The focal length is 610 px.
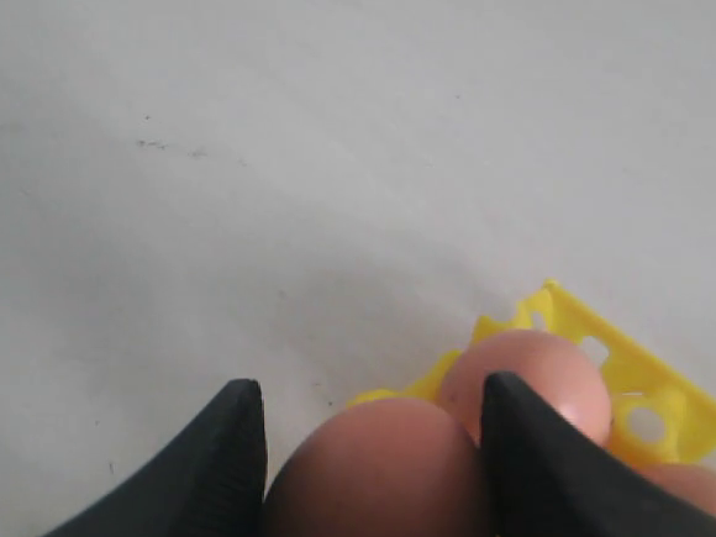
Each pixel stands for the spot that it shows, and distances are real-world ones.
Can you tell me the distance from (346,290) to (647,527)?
0.180 meters

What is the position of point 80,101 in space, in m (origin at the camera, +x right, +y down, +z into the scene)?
(-0.140, -0.084, 0.310)

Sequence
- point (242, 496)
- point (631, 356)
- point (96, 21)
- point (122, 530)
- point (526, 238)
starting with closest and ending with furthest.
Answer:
1. point (122, 530)
2. point (242, 496)
3. point (631, 356)
4. point (526, 238)
5. point (96, 21)

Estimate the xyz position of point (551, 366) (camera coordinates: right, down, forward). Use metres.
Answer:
(0.046, 0.023, 0.146)

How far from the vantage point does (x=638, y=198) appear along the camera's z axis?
0.262m

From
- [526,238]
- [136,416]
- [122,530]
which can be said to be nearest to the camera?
[122,530]

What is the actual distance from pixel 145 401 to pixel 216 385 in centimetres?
2.6

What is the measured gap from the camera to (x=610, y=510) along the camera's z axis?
0.236 ft

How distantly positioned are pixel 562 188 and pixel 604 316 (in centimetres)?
6.4

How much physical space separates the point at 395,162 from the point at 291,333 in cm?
9.6

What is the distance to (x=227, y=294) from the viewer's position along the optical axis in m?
0.245

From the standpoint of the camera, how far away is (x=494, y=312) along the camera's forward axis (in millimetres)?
235

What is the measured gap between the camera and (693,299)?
234 millimetres

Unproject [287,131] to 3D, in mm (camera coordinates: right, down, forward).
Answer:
(-34, -66, 292)

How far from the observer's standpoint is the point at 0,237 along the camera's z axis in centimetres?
26.7

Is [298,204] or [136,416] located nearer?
[136,416]

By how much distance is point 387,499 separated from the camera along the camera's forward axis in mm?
94

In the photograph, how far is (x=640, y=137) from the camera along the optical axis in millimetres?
280

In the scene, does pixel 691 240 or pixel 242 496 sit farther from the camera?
pixel 691 240

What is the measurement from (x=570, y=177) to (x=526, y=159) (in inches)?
0.82

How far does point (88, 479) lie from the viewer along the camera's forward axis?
0.209m

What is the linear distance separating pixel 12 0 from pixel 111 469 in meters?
0.295

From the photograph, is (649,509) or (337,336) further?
(337,336)
